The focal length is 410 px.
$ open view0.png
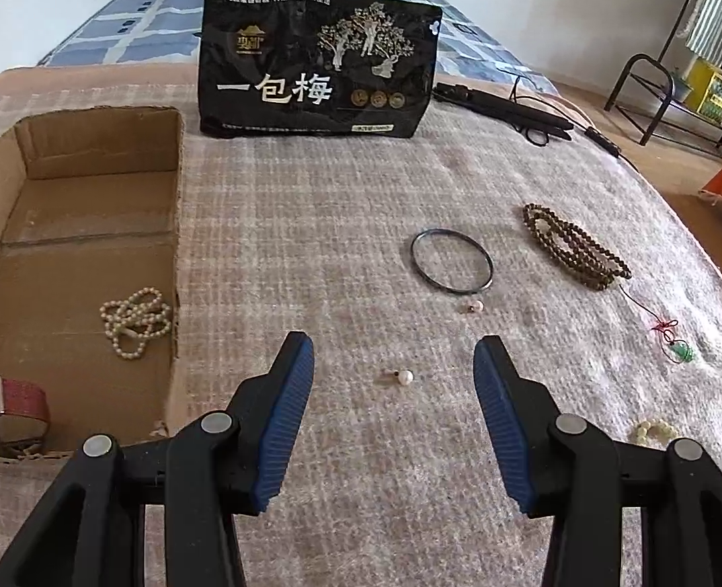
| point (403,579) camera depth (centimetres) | 17.7 |
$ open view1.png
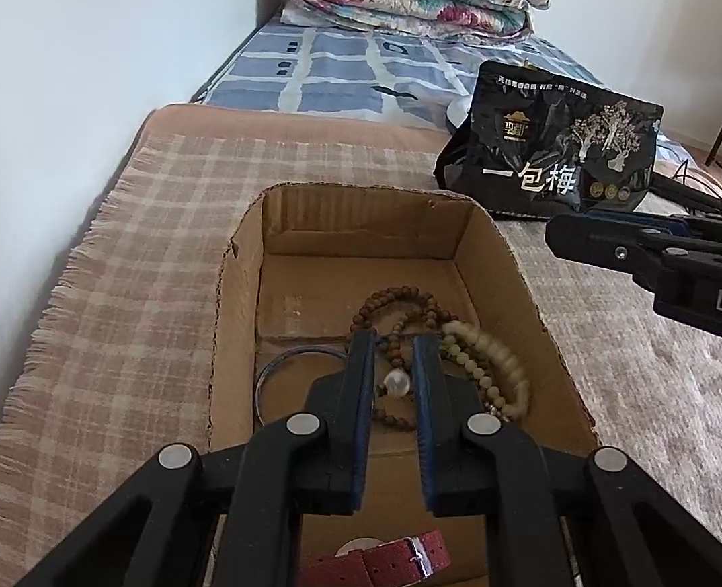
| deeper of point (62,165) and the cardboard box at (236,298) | point (62,165) |
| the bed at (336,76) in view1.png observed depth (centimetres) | 64.5 |
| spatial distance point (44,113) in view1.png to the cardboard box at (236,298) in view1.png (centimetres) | 22.0 |
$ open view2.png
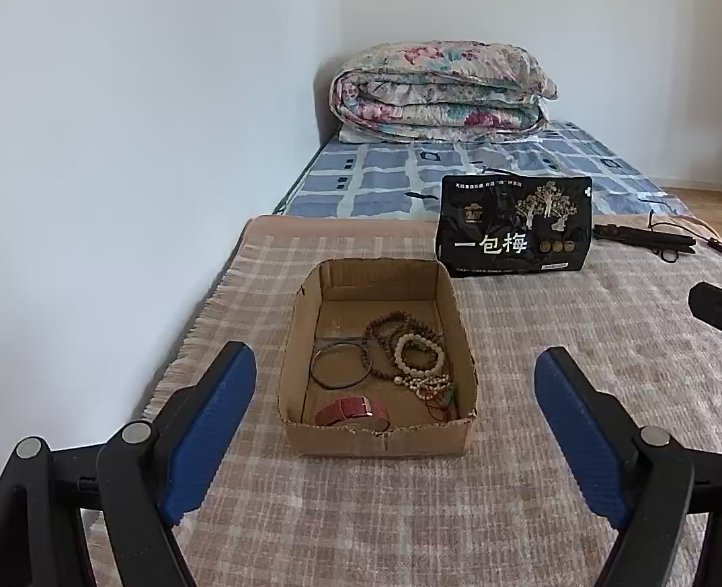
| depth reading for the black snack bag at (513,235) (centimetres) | 56.7 |
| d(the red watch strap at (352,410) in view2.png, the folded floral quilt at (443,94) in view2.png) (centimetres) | 113.9 |
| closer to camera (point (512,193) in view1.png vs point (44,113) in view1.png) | point (44,113) in view1.png |
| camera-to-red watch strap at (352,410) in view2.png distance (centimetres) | 33.9 |
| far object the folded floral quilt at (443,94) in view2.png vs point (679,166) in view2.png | point (679,166) in view2.png |
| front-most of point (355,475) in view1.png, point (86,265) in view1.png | point (355,475) in view1.png |
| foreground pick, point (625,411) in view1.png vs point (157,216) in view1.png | point (625,411) in view1.png |
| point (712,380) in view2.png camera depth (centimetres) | 36.1 |
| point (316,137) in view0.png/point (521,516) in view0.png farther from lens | point (316,137) in view0.png |
